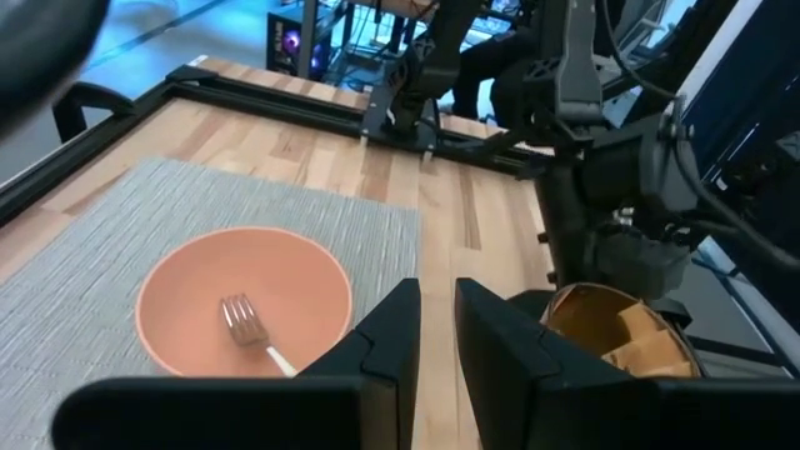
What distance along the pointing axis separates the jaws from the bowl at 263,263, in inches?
Roughly 8.9 inches.
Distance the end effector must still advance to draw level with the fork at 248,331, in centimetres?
Roughly 18.0 centimetres.
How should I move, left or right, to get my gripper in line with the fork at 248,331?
Left.
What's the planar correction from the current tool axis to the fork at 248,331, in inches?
Left by 5.3 inches, down by 5.3 inches.
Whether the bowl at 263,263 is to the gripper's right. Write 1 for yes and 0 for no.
0
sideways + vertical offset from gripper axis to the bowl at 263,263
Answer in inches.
Left by 5.3 inches, down by 3.7 inches.
